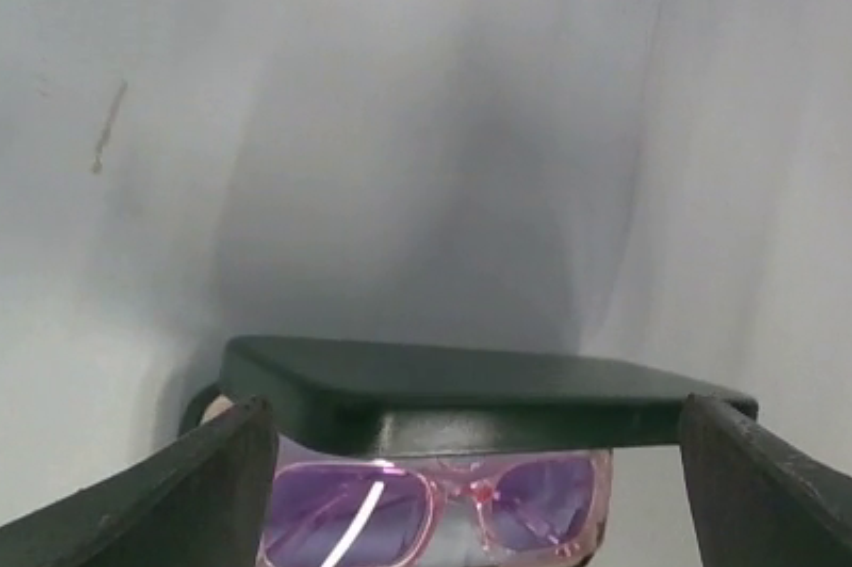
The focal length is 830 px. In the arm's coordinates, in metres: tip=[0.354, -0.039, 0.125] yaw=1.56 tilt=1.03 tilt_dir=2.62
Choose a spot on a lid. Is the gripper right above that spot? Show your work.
Lid: at (361, 399)
Spot straight below the gripper: (353, 375)
Offset right in the image ≈ -0.002 m
Offset up in the image ≈ -0.004 m
Image right, in the arm's axes = (cos(yaw), sin(yaw)) = (cos(1.56), sin(1.56)) = (0.011, 1.000)
Image up, in the arm's axes = (-sin(yaw), cos(yaw)) = (-1.000, 0.011)
Move = offset right * image right + offset up * image up = -0.002 * (0.011, 1.000) + (-0.004) * (-1.000, 0.011) = (0.004, -0.002) m
New position = tip + move = (0.354, -0.039) + (0.004, -0.002) = (0.358, -0.041) m
Length of the move = sqrt(0.004^2 + (-0.002)^2) = 0.004 m
Lined up (within 0.02 m)? 0.004 < 0.02, so yes
